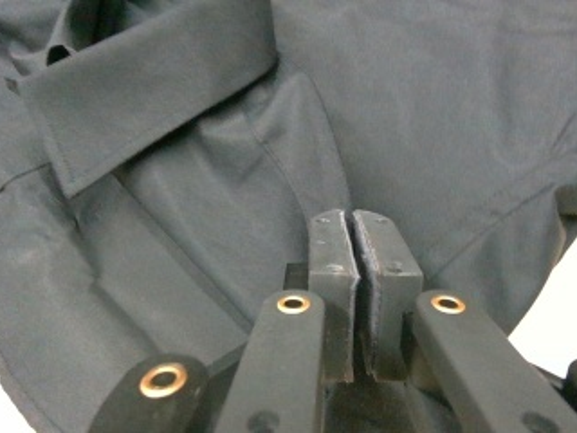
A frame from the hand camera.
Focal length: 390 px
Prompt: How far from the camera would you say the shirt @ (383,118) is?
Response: 184mm

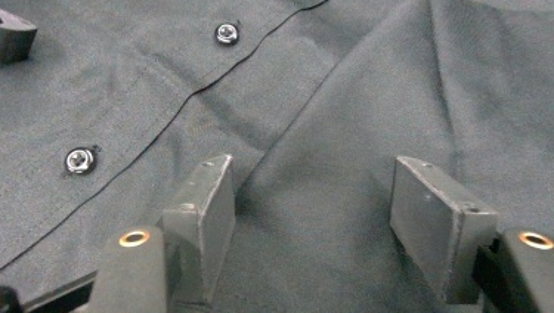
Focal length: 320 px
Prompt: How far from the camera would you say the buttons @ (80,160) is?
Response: 117mm

